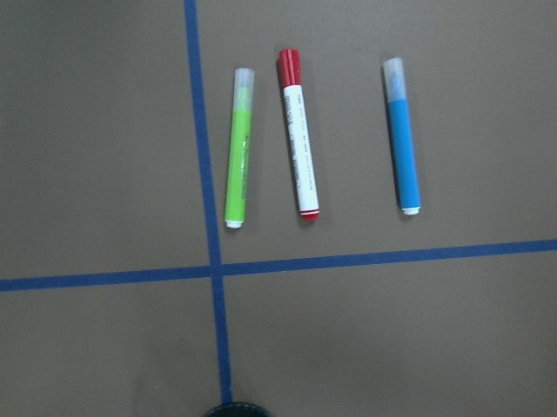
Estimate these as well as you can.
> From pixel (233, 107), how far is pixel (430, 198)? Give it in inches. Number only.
7.4
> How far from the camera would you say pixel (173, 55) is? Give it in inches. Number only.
13.3
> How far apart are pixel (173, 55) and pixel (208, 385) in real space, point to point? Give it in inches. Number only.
11.2
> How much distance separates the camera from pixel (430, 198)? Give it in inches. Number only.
13.9
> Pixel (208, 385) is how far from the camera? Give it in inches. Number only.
13.6
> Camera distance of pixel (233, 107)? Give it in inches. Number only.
13.3
